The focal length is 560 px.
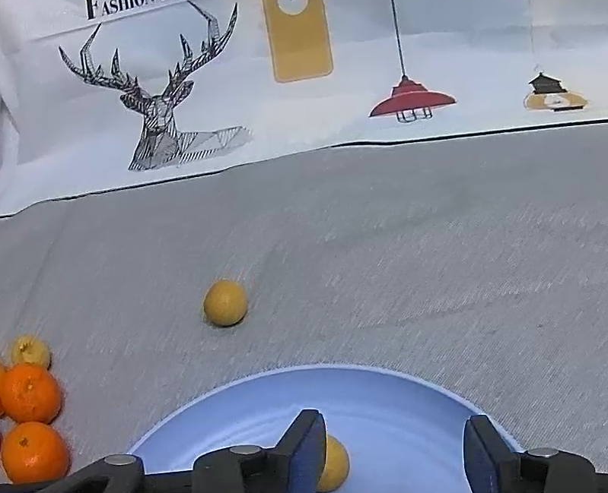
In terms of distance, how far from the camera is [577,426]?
24.2 cm

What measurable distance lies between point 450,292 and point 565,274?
7.3 centimetres

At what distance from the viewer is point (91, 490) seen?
0.085m

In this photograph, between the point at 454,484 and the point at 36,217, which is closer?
the point at 454,484

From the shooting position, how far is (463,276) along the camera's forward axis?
339mm

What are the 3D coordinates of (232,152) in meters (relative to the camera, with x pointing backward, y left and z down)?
(-0.522, 0.067, -0.086)

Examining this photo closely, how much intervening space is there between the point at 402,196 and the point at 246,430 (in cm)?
21.7

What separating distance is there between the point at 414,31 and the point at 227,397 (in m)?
0.425

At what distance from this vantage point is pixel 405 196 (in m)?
0.414

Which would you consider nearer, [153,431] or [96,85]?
[153,431]

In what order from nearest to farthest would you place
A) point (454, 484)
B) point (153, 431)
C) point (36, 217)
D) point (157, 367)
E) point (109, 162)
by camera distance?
point (454, 484) < point (153, 431) < point (157, 367) < point (36, 217) < point (109, 162)

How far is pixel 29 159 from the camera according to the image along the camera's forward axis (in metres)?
0.597

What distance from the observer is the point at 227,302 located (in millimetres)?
343

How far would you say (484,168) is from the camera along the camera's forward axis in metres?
0.426

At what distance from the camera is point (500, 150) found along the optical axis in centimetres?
44.4

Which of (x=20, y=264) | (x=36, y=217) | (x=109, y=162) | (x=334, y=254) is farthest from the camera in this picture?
(x=109, y=162)

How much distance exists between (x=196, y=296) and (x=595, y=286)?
25.1 cm

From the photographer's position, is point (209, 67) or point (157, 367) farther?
point (209, 67)

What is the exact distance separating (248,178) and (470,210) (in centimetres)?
18.6

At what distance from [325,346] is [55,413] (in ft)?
0.539

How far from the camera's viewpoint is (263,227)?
1.365ft

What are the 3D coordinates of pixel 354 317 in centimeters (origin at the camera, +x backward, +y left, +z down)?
(-33.1, -2.9, 4.1)

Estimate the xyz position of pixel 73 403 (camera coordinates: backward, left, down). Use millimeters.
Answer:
(-315, 140, 90)
